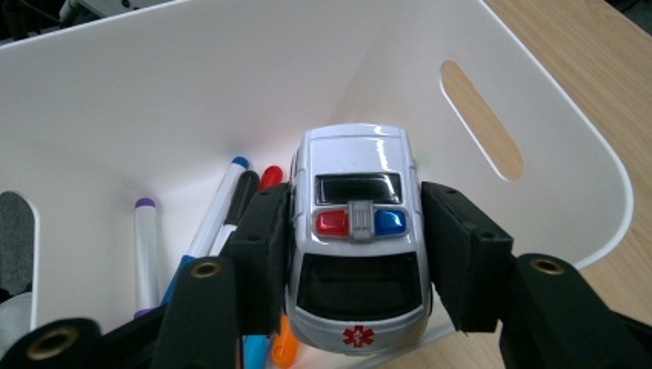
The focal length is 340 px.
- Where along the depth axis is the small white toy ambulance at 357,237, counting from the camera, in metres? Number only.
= 0.082
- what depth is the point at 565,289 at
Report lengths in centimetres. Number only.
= 6.2
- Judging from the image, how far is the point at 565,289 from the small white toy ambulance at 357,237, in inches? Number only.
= 1.7
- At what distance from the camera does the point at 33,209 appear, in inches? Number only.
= 7.1
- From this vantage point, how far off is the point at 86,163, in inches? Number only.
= 8.5
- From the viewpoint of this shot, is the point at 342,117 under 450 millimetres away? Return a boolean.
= true
